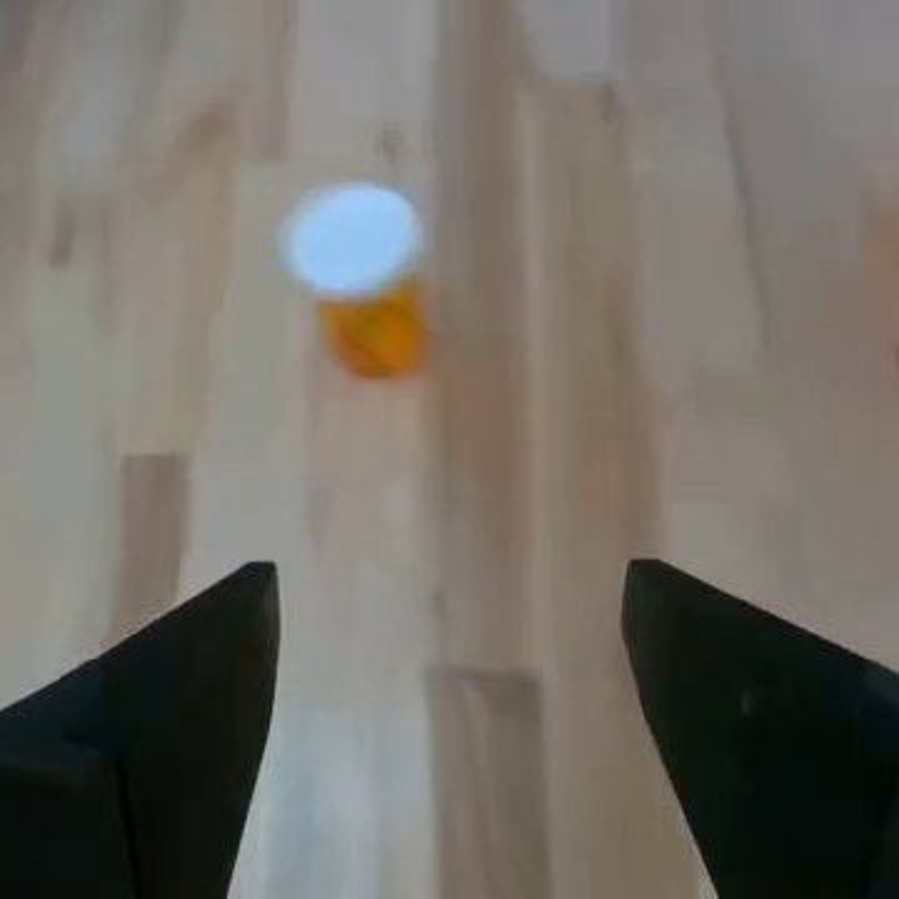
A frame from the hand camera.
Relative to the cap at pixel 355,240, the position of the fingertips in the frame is lower.
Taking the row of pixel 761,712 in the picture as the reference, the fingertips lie above it.
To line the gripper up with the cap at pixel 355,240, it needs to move 0.02 metres to the left.
